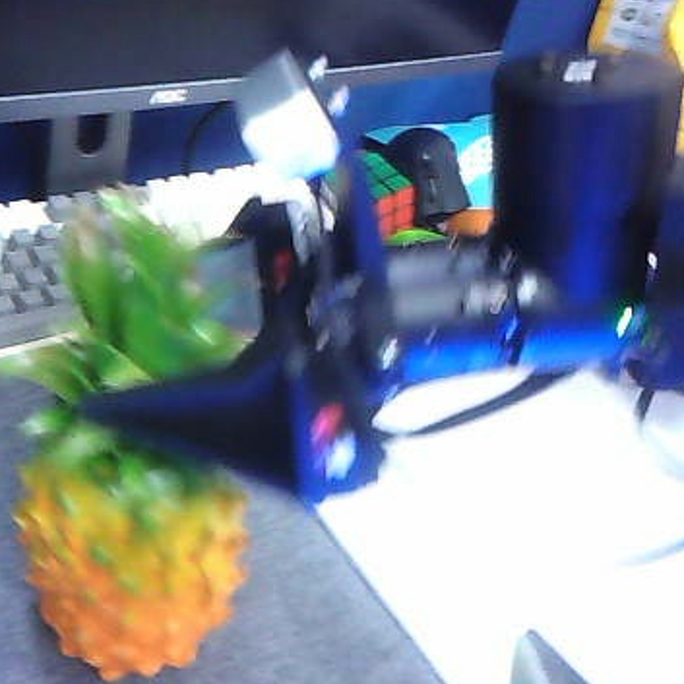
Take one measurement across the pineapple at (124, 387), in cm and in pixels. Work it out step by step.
Real span: about 20.4 cm
Edges: (118, 192), (133, 670)
Span in the image = sqrt((133 - 118)^2 + (670 - 192)^2) = 478 px
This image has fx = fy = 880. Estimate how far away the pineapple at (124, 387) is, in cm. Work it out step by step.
Depth = focal length * real span / span in the image = 880 * 20.4 / 478 = 37.6 cm
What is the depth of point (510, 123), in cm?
29.8
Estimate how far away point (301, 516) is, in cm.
49.4
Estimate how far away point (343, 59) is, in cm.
61.0
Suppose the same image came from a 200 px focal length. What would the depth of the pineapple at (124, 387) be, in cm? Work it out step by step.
Depth = focal length * real span / span in the image = 200 * 20.4 / 478 = 8.5 cm
